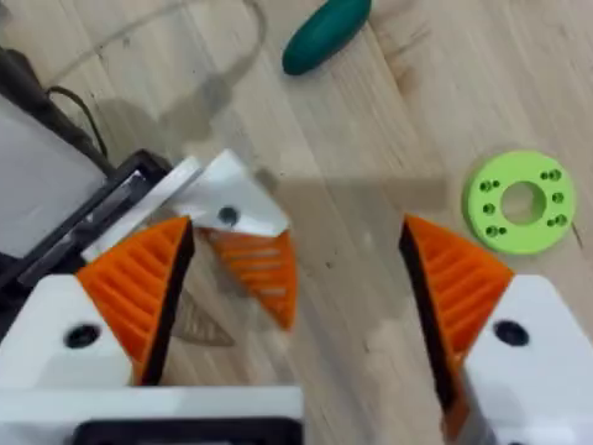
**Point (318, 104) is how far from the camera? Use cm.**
Depth: 39.9 cm.

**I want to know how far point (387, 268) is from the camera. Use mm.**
It's about 412 mm away.

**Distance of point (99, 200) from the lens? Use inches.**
Its depth is about 8.4 in.

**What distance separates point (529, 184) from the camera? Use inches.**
I'd estimate 15.6 in.

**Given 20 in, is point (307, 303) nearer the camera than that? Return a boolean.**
True

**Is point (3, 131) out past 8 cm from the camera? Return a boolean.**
True

